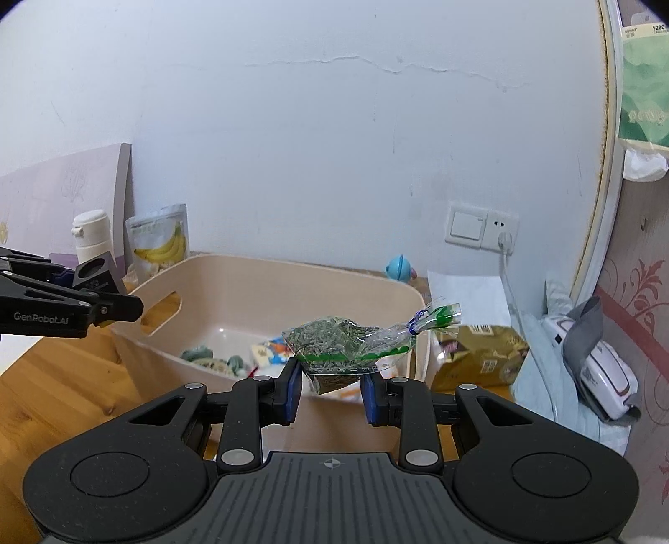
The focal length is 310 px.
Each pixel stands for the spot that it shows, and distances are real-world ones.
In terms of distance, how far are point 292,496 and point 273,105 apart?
67.3cm

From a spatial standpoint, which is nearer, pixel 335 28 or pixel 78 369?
pixel 78 369

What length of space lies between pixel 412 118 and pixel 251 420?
630 mm

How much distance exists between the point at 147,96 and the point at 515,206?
2.967ft

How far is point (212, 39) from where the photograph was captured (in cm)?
48.3

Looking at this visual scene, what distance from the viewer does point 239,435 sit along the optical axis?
0.065m

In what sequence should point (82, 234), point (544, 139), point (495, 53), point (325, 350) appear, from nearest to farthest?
point (325, 350) < point (82, 234) < point (495, 53) < point (544, 139)

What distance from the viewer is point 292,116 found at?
56.3cm

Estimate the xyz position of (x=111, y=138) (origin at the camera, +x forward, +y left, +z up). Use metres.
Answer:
(0.599, 0.591, 0.416)

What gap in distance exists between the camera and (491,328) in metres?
0.367

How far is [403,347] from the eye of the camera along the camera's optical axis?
0.388 ft

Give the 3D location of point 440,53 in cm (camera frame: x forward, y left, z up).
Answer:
(46.2, -21.7, 48.5)

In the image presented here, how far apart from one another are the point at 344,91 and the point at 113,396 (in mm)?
643

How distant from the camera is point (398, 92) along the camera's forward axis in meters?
0.516

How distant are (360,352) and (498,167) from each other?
0.627 meters

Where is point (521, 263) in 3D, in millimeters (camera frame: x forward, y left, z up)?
(641, -449, 73)

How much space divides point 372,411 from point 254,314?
1.113 feet

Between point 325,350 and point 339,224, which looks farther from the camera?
point 339,224

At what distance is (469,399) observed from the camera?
0.264 feet

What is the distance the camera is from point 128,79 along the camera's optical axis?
0.523 m

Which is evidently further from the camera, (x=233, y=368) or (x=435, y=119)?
(x=435, y=119)

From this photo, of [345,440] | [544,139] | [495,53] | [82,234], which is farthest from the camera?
[544,139]

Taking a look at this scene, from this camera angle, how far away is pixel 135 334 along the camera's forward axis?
0.282 metres
